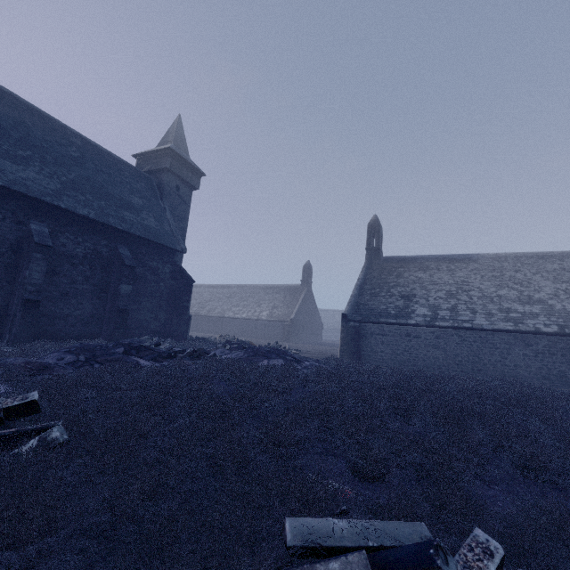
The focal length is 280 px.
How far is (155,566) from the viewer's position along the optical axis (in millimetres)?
1675

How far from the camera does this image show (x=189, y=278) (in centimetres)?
2094

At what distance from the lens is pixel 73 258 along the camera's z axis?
15.0m

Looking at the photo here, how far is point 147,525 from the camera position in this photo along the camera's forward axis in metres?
2.47

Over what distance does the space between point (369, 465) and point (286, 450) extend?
1134 mm

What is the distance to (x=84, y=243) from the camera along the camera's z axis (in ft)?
50.7

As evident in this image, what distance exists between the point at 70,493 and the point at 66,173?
61.8 ft

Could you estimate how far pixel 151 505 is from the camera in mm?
2695

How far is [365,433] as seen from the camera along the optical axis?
189 inches

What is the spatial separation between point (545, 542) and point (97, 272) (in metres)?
19.0

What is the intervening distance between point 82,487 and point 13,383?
5.36 meters

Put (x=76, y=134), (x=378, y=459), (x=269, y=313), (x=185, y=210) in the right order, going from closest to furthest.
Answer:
(x=378, y=459) < (x=76, y=134) < (x=185, y=210) < (x=269, y=313)

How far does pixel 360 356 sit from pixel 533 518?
683 inches

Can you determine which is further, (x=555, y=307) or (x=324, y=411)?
(x=555, y=307)

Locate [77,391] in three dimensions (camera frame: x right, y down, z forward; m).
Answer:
(-4.04, 2.07, 5.54)

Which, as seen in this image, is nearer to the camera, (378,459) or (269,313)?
(378,459)

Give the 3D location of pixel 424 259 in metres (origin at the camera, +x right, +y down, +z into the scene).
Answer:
(11.85, -2.16, 24.23)

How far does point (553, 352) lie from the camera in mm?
15242

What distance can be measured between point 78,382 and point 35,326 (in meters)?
9.50

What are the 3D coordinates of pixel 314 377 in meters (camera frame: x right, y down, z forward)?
(0.99, 3.05, 9.44)

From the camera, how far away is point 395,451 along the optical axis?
14.1ft

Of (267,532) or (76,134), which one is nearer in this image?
(267,532)

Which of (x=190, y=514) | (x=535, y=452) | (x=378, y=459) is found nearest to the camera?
(x=190, y=514)
